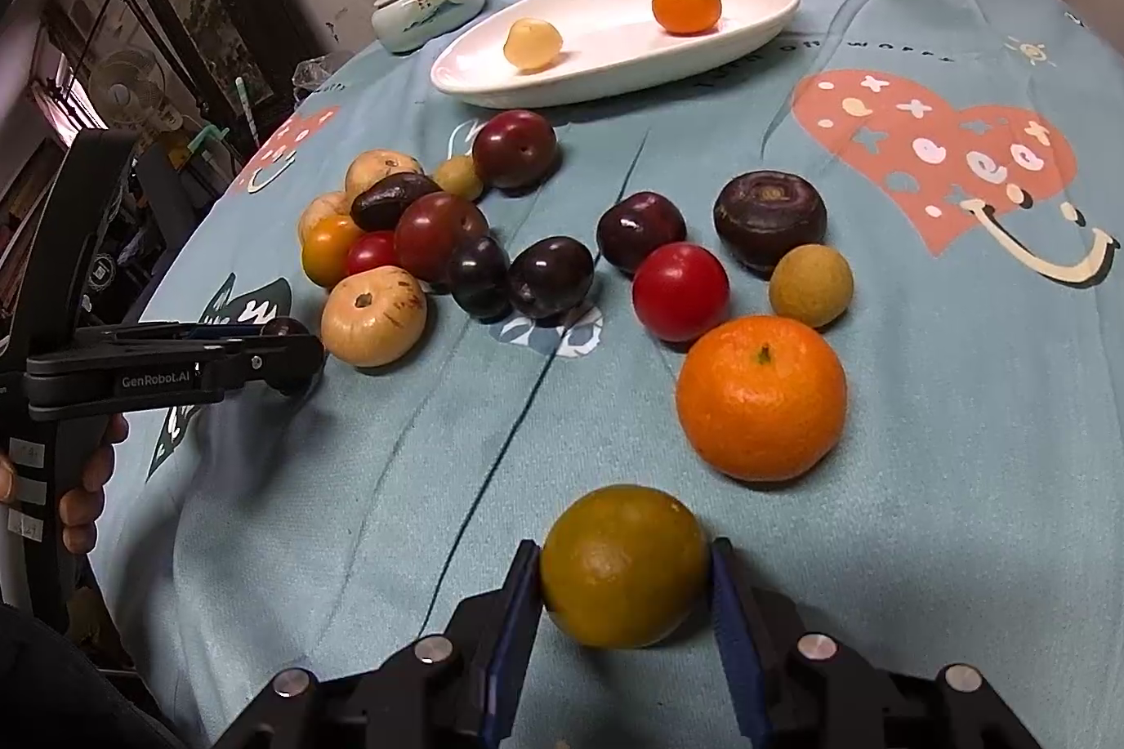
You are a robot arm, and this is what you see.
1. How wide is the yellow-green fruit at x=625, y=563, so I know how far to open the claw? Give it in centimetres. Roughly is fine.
Approx. 4cm
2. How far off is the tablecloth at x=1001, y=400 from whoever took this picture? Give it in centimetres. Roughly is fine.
Approx. 13cm
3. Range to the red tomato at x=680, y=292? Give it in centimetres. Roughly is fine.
Approx. 14cm
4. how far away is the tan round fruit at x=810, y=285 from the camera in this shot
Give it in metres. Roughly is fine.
Approx. 0.14m
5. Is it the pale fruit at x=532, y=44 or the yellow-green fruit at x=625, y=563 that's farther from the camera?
The pale fruit
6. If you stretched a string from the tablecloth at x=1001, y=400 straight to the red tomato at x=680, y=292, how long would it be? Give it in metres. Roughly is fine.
Approx. 0.11m
